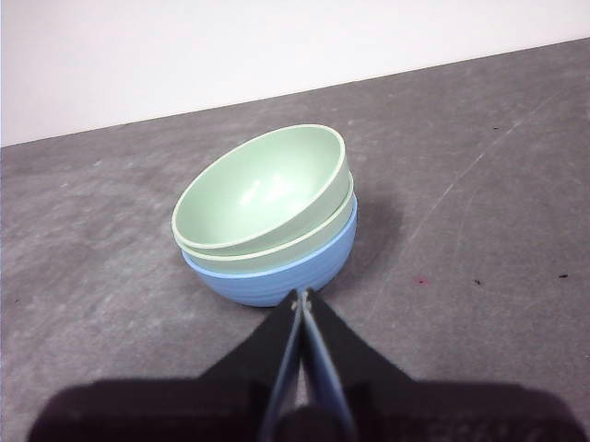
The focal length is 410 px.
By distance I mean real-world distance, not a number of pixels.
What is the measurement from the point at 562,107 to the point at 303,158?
0.324 metres

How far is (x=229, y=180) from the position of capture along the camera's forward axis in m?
0.367

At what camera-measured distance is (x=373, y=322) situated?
0.912ft

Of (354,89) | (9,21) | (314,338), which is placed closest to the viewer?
(314,338)

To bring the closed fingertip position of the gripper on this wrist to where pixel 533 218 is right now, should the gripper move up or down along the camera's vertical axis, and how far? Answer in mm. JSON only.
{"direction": "up", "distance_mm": 27}

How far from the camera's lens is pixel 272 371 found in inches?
3.23

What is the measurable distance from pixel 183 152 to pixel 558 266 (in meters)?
0.524

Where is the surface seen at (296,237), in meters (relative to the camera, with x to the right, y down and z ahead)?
(-0.004, 0.011, 0.256)

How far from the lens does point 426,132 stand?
1.641 ft

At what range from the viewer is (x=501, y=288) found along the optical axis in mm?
277

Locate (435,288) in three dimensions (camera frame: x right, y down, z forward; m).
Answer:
(0.093, 0.048, 0.291)

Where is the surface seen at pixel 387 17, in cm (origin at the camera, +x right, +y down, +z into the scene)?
(13.5, -32.0, 66.2)

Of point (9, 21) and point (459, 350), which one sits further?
point (9, 21)

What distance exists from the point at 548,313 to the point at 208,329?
8.92 inches

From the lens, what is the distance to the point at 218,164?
1.150 ft

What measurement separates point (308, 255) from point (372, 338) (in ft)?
0.223

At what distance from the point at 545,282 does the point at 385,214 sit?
143mm

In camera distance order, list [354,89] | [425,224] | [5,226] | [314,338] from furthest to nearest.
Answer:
1. [354,89]
2. [5,226]
3. [425,224]
4. [314,338]

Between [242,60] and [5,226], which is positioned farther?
[242,60]

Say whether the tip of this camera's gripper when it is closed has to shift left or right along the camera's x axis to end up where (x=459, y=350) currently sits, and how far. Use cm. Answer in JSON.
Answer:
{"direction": "right", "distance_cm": 9.3}

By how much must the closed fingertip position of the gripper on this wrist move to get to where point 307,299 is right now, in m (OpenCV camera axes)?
(0.002, -0.003, -0.014)

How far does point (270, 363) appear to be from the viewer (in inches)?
3.35

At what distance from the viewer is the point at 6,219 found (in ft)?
1.896

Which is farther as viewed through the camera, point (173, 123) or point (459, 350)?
point (173, 123)

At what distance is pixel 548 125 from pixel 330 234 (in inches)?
12.47

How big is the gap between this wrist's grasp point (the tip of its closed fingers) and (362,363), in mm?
50

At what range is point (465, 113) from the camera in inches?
20.34
